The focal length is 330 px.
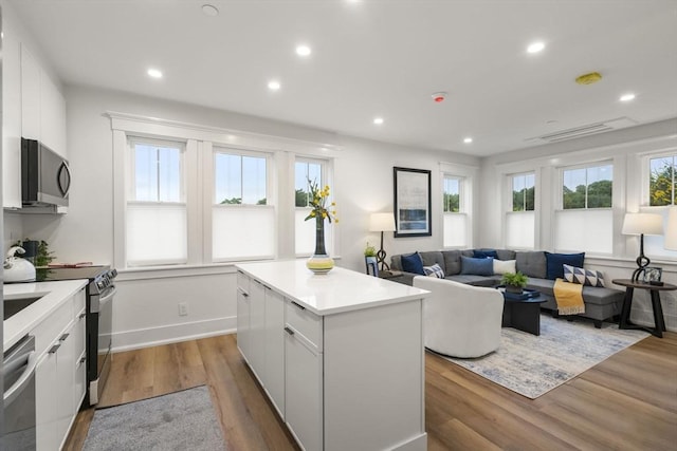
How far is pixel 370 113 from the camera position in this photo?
13.1 feet

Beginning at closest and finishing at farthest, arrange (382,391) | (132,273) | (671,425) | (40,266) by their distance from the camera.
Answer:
1. (382,391)
2. (671,425)
3. (40,266)
4. (132,273)

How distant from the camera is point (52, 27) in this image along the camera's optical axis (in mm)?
2324

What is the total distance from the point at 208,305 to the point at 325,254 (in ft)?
6.45

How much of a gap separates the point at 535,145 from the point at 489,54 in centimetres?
354

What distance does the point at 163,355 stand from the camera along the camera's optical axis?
3.28 meters

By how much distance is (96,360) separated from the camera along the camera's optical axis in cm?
235

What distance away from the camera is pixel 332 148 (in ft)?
15.5

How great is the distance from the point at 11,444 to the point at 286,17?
251 centimetres

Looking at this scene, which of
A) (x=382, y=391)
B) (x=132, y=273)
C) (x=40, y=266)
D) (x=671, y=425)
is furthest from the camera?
(x=132, y=273)

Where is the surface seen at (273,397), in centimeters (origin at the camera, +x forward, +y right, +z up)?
(221, -44, -116)

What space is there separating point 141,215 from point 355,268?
291cm

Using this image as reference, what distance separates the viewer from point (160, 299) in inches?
141

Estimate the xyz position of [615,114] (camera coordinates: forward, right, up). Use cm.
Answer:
(398, 335, 134)

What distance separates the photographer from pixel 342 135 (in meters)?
4.89

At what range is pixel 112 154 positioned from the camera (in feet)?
11.0

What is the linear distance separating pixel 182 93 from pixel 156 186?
1.06 m

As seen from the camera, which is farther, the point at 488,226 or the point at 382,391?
the point at 488,226

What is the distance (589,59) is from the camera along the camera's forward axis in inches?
106

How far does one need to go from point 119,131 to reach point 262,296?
245 centimetres

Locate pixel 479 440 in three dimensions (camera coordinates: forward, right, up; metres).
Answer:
(2.01, 0.86, -1.32)

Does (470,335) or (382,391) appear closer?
(382,391)

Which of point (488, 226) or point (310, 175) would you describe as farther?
point (488, 226)
